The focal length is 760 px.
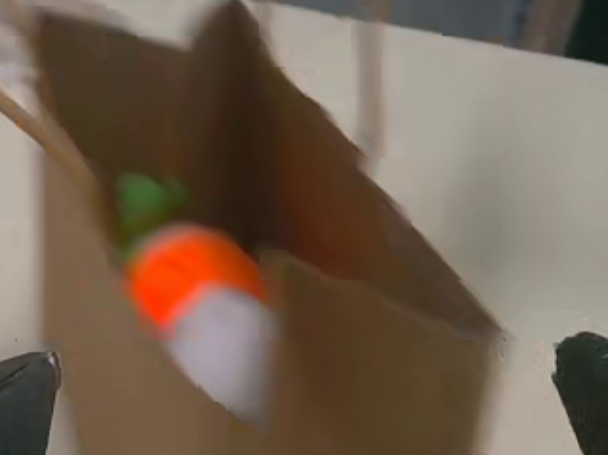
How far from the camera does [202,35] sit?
271mm

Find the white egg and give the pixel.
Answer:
(225, 353)

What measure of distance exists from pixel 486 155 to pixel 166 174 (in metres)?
0.295

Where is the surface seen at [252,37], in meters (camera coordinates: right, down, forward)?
(-0.018, -0.064, 0.265)

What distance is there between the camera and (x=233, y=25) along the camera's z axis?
0.886ft

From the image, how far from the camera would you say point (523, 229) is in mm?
458

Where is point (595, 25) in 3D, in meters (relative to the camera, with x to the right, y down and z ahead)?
(0.344, -0.237, 0.943)

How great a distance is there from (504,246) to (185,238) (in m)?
0.220

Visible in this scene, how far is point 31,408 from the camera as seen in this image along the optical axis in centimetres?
8.8

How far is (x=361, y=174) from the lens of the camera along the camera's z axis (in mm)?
190

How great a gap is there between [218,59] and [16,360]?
0.198 metres

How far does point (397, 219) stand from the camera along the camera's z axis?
0.563 feet

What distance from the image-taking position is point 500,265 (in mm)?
426

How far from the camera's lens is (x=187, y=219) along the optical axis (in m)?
0.302

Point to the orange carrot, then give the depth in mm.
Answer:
[185,267], 277 mm
